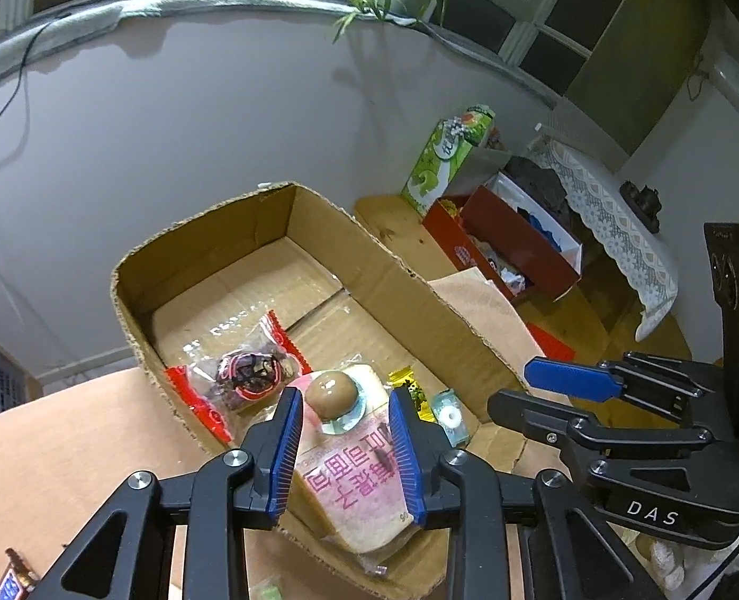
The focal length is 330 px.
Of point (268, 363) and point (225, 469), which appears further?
point (268, 363)

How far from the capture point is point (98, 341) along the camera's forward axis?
61.9cm

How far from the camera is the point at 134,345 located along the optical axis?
0.440 feet

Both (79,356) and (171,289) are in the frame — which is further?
(79,356)

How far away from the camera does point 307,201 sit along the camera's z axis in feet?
0.836

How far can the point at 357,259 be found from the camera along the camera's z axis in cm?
25.4

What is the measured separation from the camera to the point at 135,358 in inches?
30.09

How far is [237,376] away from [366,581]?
13.5 cm

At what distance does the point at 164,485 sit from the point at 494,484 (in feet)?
0.265

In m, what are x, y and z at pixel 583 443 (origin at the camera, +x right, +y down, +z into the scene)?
(0.081, 0.052, 0.093)

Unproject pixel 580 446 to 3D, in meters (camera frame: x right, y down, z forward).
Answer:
(0.080, 0.053, 0.094)

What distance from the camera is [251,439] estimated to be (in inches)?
3.24

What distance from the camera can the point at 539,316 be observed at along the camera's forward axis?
0.779 meters

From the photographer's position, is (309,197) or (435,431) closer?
(435,431)

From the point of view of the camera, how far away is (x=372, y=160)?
2.262 feet

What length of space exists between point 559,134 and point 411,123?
2.081 ft

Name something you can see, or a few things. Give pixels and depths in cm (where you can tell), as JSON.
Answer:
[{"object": "red-edged clear packet", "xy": [246, 374]}, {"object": "brown round sweet", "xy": [331, 395], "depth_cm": 16.8}]

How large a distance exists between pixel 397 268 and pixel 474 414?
5.27 inches
